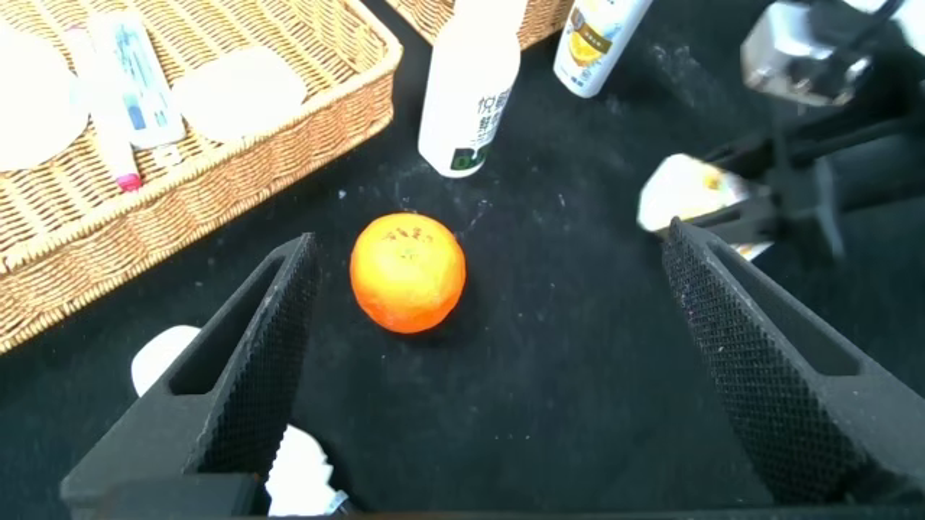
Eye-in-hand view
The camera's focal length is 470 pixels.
I'm about to grab the orange. How wide is it? In centimetres, please. Roughly is fine. Answer: 7
